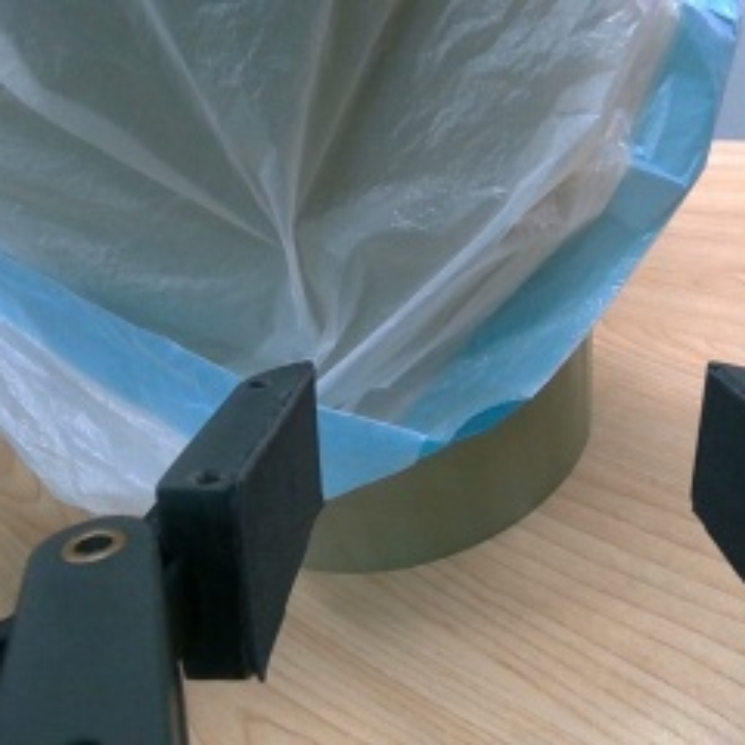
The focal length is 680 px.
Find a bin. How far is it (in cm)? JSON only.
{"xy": [476, 501], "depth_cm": 22.3}
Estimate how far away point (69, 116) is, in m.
0.129
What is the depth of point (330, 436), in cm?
14.8
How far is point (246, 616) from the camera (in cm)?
7.3
